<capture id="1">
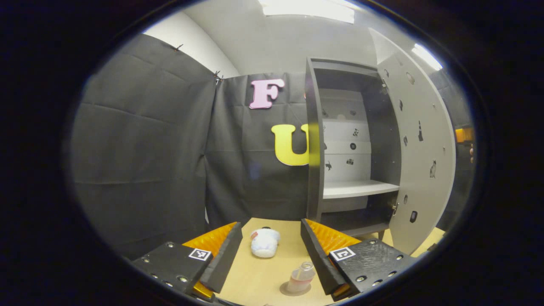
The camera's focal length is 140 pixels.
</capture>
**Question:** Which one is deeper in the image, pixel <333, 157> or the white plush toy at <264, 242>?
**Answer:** pixel <333, 157>

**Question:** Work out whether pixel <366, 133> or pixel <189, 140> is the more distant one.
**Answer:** pixel <189, 140>

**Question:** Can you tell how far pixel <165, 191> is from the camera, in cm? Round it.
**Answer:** 63

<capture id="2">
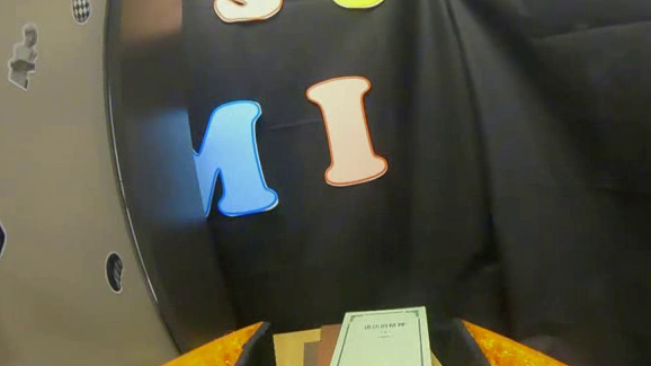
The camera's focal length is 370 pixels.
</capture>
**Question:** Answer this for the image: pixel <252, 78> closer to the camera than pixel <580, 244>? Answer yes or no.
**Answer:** no

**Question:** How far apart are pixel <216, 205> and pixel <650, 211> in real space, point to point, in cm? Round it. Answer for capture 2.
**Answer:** 94

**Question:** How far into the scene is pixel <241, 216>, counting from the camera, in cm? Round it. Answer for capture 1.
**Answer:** 96

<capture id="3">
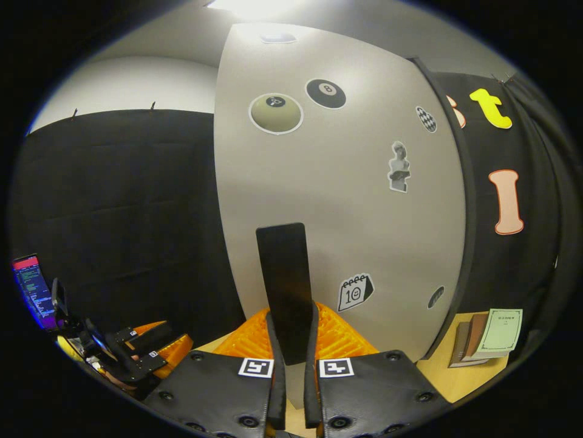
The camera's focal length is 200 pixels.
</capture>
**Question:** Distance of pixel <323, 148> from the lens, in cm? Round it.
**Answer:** 16

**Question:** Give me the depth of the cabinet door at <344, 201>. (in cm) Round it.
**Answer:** 17

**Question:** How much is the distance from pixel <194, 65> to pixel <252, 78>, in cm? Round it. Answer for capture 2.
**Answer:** 16

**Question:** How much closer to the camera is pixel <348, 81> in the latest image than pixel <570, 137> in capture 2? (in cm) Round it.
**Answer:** 45

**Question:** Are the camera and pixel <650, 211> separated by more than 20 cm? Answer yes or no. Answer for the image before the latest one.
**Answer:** yes

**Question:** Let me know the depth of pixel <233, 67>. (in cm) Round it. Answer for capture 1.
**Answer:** 233

